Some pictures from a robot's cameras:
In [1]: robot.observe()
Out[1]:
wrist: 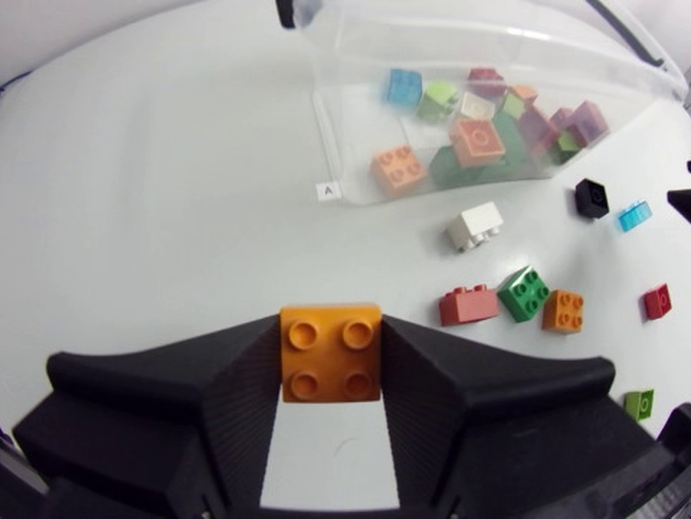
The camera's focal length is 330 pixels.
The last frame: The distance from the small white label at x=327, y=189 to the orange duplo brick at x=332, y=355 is 17.9 cm.
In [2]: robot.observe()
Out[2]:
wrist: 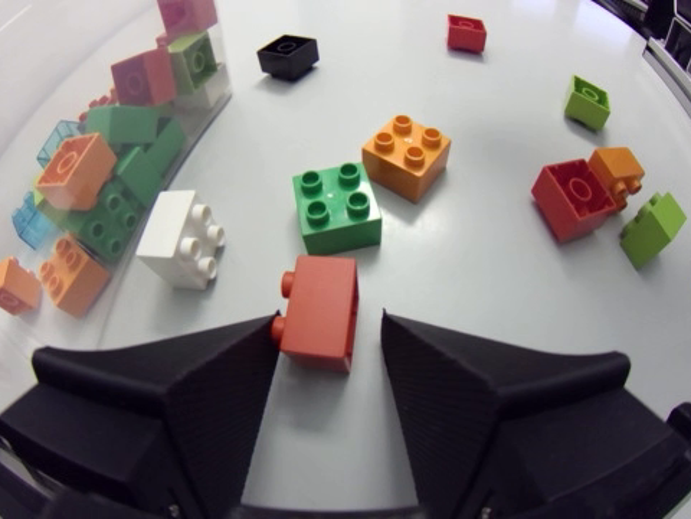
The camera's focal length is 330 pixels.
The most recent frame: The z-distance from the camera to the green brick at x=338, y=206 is 12.7 cm.
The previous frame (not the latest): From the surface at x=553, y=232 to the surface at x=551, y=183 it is 5.5 cm.
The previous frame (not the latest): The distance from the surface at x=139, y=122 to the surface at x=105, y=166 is 5.7 cm.
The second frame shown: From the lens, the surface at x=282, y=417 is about 10.9 cm away.
